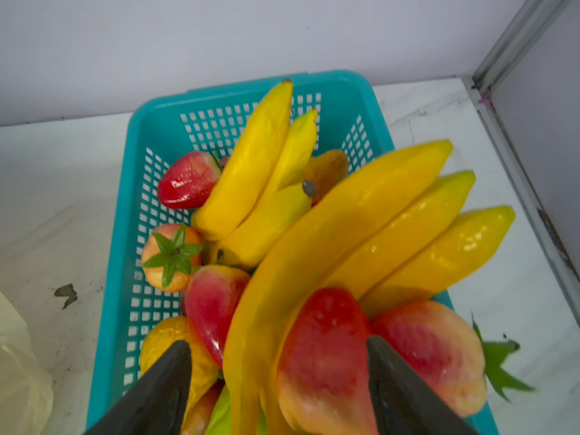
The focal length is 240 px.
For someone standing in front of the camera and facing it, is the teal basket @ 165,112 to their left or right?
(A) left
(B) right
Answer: B
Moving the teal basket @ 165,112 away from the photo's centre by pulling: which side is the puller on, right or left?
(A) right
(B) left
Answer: B
